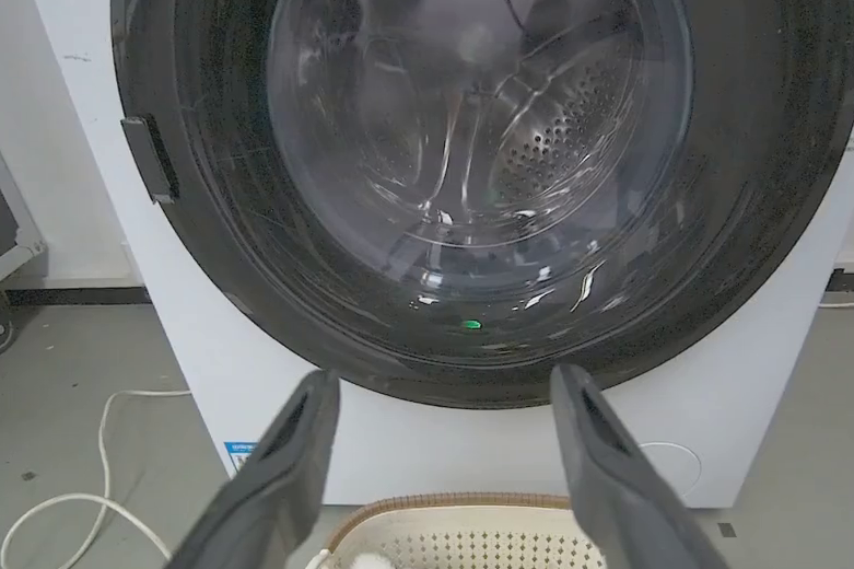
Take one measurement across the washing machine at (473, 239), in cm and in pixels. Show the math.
Real span ≈ 59.9 cm
Endpoints: (127, 239), (842, 239)
Span in pixels = 842 - 127 = 715 px
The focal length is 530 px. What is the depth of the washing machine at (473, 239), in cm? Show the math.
Distance from the camera = focal length * real span / span in pixels = 530 * 59.9 / 715 = 44.4 cm
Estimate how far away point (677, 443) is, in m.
0.570
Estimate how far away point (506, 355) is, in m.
0.458
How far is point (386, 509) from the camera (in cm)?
51.4
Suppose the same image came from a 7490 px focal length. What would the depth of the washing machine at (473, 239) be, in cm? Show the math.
Distance from the camera = focal length * real span / span in pixels = 7490 * 59.9 / 715 = 627.5 cm
